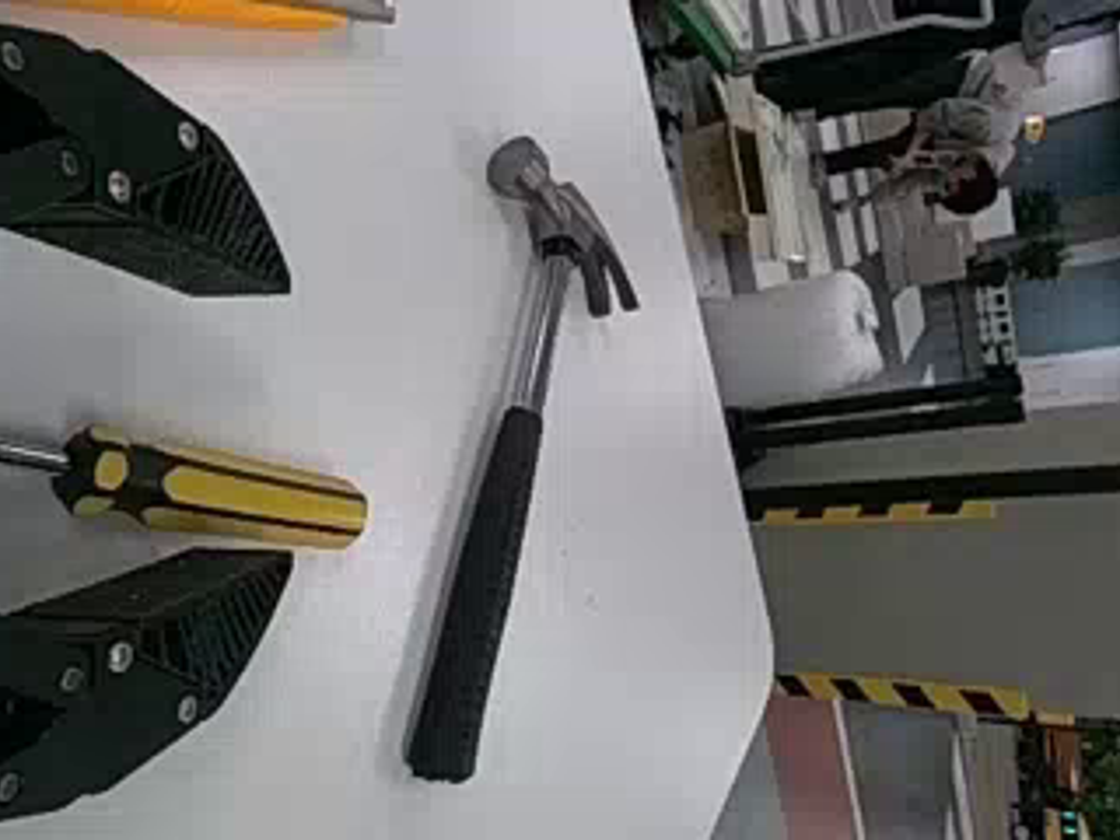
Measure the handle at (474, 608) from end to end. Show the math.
Real size ≈ 13.2 cm
Edge pixels: (438, 778), (518, 408)
Size in the image = √((518 − 438)² + (778 − 408)²) = 379 px
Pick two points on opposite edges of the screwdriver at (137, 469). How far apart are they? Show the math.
Real size ≈ 1.8 cm
Edge pixels: (129, 517), (142, 441)
Size in the image = √((142 − 129)² + (517 − 441)²) = 77 px
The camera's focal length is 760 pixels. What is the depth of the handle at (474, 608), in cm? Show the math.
Depth = focal length × real size ÷ size in the image = 760 × 13.2 ÷ 379 = 26.5 cm
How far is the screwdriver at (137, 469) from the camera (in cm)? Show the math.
Depth = focal length × real size ÷ size in the image = 760 × 1.8 ÷ 77 = 17.8 cm
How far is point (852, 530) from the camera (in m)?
2.32
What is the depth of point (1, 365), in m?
0.17
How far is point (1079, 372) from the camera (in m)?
11.35
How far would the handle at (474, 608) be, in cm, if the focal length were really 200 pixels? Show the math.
Depth = focal length × real size ÷ size in the image = 200 × 13.2 ÷ 379 = 7.0 cm
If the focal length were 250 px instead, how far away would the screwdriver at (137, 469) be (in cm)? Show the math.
Depth = focal length × real size ÷ size in the image = 250 × 1.8 ÷ 77 = 5.8 cm
